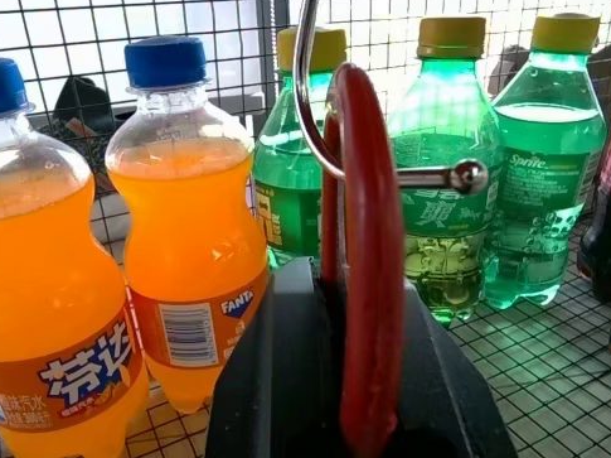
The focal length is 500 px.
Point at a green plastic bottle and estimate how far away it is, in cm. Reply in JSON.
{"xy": [551, 115], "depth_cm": 27.1}
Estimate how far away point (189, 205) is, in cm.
19.4
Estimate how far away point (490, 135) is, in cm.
25.7
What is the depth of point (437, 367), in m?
0.067
